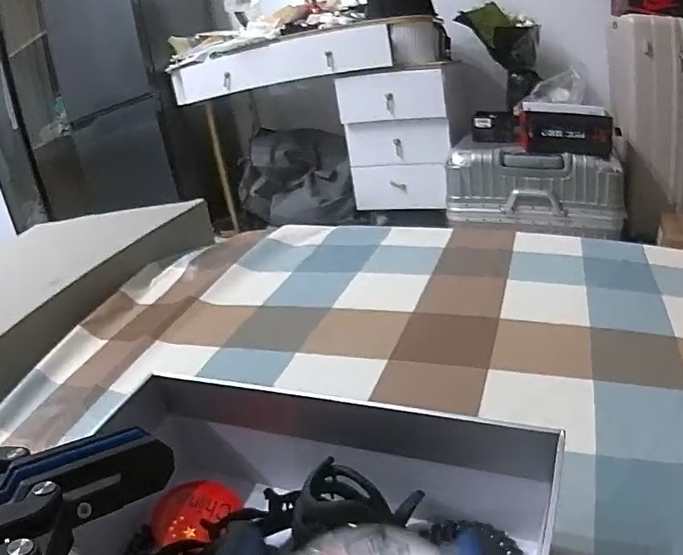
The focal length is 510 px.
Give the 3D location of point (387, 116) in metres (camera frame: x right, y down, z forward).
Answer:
(0.137, -0.512, 1.562)

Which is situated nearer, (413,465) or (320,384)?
(413,465)

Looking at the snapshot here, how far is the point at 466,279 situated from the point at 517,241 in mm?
95

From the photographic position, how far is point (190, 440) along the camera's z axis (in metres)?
0.235

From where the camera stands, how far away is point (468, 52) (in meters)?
1.742

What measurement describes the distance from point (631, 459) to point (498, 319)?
15.2 cm

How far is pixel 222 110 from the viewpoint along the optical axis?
2.027m

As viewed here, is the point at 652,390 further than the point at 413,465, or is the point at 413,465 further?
the point at 652,390

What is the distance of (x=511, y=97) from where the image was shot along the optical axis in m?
1.679

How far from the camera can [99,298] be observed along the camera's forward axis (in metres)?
0.469

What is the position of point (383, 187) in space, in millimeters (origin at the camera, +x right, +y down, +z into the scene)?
(134, -303, 1692)

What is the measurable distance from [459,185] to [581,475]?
1.198 metres

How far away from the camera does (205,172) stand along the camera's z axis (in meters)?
2.028

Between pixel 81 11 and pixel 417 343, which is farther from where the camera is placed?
pixel 81 11

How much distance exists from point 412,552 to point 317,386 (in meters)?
0.191

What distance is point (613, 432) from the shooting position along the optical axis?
0.757 feet

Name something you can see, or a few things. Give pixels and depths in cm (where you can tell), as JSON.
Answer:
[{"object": "red badge", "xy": [194, 512], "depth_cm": 19.8}, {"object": "grey box", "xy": [373, 412], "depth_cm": 18.2}, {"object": "coiled hair tie", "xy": [502, 545]}]

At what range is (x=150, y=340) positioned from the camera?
1.289ft
